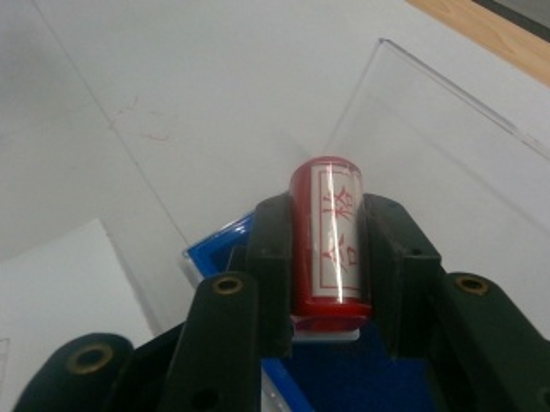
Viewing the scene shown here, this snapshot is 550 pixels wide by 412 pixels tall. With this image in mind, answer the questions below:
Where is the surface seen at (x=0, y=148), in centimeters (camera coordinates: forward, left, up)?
(24.9, 17.8, 3.7)

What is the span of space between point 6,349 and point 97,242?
0.062 m

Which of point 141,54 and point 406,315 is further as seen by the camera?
point 141,54

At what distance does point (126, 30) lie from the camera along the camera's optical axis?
1.066ft

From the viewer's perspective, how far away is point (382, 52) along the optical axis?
0.166m

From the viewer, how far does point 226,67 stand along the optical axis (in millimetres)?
295

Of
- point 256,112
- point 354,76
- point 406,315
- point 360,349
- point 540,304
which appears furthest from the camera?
point 354,76

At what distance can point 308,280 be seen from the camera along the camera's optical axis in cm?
8.5

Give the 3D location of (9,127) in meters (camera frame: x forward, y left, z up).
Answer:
(0.260, 0.179, 0.053)

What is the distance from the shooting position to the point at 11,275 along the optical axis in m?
0.197

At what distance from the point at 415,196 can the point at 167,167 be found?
0.509 ft

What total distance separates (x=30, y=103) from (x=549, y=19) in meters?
1.663

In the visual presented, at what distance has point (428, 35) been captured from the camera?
0.322m

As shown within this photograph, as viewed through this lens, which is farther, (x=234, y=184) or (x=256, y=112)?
(x=256, y=112)

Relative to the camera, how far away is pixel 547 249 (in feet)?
0.665

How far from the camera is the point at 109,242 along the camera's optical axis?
8.14 inches

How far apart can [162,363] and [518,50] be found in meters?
0.408
